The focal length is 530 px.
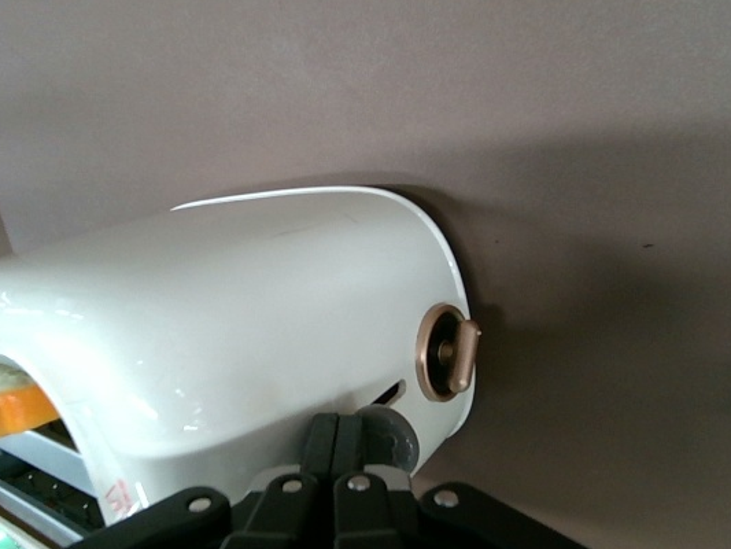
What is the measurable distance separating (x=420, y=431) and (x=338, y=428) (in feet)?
0.220

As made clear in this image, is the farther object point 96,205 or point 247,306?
point 96,205

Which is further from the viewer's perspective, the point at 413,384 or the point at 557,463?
the point at 557,463

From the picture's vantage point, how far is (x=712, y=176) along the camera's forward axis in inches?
6.83

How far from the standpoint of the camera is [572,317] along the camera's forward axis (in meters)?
0.218

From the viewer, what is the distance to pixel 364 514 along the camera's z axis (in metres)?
0.099

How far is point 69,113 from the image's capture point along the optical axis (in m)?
0.406

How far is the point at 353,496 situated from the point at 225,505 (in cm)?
2.6

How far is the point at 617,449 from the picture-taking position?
22.4 cm

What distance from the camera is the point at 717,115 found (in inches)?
6.60

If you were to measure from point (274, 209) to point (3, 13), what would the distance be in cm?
37.0

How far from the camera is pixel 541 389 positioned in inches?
9.30

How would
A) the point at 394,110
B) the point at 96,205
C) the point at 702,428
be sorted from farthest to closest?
the point at 96,205 > the point at 394,110 > the point at 702,428

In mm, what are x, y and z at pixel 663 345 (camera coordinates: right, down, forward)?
(114, 27, 199)

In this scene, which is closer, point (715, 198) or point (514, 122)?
point (715, 198)

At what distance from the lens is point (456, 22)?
21.0 cm

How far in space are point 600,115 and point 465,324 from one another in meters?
0.092

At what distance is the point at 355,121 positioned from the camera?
252mm

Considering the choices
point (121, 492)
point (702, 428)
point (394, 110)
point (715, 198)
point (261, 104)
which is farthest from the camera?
point (261, 104)

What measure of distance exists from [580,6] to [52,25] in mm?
374

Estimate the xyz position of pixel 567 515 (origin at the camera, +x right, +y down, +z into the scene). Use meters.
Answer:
(0.096, 0.114, 0.248)

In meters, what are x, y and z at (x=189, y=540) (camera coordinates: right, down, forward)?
(-0.033, 0.050, 0.101)

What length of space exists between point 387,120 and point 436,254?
0.069 meters
